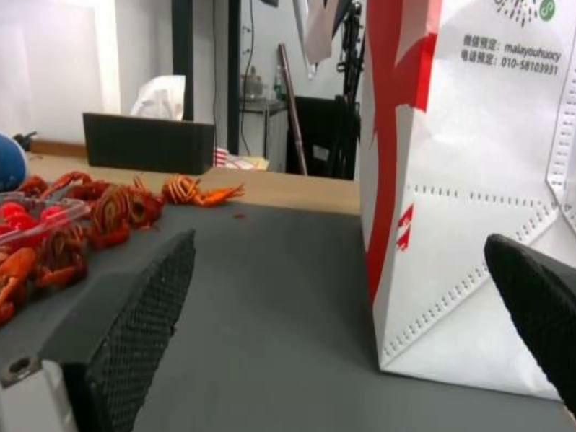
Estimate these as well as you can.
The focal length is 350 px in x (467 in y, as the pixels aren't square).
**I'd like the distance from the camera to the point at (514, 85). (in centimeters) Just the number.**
18.8

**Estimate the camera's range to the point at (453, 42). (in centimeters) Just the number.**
18.6

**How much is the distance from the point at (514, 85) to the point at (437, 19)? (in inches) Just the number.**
2.1

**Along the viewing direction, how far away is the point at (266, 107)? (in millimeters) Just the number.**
1945

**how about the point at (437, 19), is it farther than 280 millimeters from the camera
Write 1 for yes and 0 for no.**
0

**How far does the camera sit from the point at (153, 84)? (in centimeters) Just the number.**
75.0

